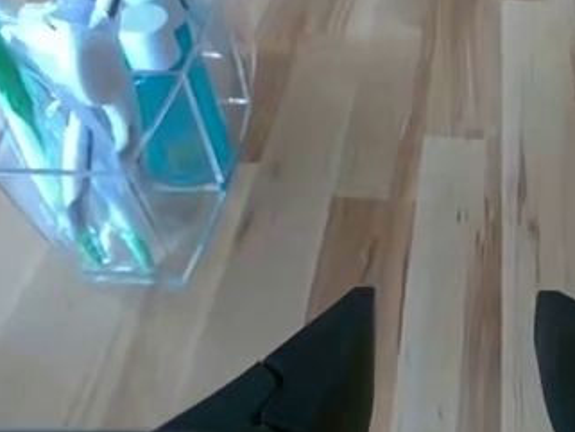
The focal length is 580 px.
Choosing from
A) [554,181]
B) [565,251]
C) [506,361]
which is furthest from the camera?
[554,181]

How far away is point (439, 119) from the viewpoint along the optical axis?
1.089 ft

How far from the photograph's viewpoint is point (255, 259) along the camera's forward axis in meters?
0.292

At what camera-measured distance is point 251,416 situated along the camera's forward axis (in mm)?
64

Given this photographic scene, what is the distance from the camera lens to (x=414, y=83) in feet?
1.162

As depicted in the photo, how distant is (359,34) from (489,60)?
90 millimetres

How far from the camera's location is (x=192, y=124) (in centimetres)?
29.5

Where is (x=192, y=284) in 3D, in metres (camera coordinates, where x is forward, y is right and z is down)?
(0.289, -0.043, 0.032)

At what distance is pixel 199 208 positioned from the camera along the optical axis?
31.6 cm

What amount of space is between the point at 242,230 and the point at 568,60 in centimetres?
23.2

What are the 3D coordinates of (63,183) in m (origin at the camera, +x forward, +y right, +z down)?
(0.244, -0.084, -0.012)

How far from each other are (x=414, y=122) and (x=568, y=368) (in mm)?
266

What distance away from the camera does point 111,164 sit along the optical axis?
238 millimetres

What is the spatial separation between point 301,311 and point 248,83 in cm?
16.7

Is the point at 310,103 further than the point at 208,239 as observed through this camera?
Yes

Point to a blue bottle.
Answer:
(174, 110)

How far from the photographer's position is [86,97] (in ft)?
0.767

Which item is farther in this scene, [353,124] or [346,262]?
[353,124]
